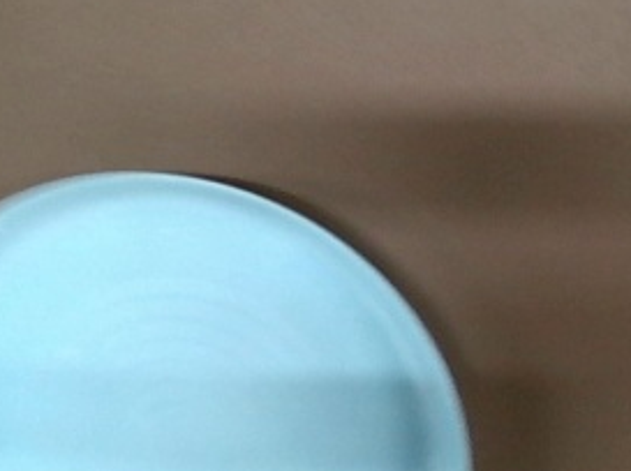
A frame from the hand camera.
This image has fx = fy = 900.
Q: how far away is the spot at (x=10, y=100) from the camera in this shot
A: 0.278 metres
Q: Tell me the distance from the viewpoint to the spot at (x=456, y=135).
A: 0.254 metres
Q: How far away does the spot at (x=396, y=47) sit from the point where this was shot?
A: 0.252 metres
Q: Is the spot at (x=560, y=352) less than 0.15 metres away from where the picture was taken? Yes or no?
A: no
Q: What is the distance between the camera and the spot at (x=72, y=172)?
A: 0.279 metres
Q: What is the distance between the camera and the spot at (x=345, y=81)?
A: 0.257 metres
